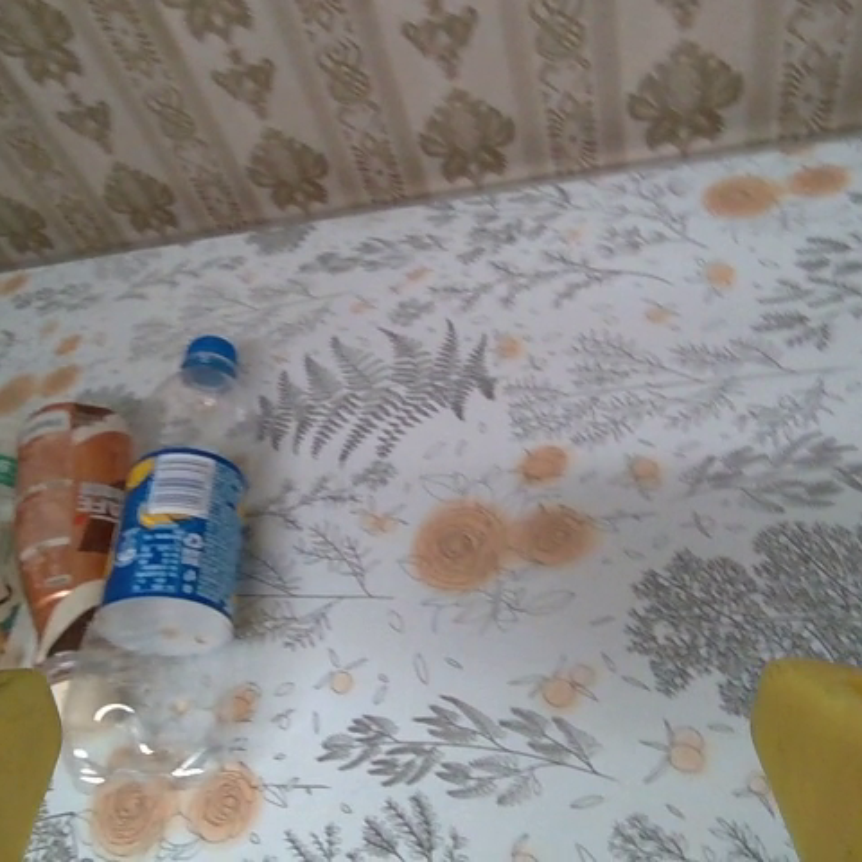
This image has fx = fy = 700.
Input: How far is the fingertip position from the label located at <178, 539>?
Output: 223mm
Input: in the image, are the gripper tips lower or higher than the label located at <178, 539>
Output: Lower
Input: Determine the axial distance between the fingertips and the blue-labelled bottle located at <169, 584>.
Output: 160mm
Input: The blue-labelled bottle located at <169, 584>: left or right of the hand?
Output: Left
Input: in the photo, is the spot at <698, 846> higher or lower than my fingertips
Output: Lower
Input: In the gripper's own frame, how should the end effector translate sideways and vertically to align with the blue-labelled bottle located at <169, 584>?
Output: 91mm to the left, 104mm down
